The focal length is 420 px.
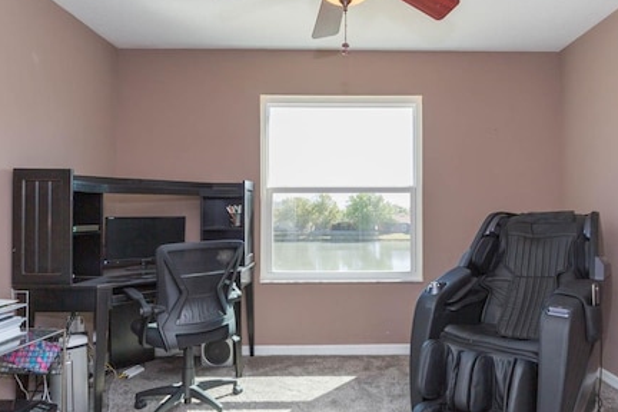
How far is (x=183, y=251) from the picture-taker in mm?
2391

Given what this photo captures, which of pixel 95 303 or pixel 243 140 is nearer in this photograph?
pixel 95 303

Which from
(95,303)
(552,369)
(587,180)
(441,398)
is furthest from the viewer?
(587,180)

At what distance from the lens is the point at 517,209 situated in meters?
3.43

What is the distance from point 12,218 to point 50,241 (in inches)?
9.5

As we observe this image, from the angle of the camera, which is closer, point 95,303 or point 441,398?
point 441,398

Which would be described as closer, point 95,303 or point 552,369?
point 552,369

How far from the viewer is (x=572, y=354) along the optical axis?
1775 millimetres

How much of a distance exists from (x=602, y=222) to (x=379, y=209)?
1666mm

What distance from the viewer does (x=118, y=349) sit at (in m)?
3.30

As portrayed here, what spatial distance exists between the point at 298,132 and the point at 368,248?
1.16 metres

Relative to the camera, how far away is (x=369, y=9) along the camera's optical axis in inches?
110

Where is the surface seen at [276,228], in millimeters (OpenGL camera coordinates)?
(-259, -192, -3626)

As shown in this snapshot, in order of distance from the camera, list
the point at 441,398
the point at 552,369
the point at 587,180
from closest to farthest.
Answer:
the point at 552,369 < the point at 441,398 < the point at 587,180

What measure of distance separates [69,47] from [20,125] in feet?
2.52

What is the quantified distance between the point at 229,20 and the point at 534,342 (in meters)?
2.82

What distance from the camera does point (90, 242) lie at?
2.89m

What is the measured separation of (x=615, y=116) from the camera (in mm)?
2719

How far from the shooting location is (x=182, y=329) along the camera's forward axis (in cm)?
243

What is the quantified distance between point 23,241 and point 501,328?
9.19 feet

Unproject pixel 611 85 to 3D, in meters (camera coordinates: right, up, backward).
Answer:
(2.11, 0.84, -2.76)

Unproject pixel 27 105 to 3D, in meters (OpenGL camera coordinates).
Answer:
(-1.68, 0.60, -2.72)

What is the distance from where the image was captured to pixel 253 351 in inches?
138
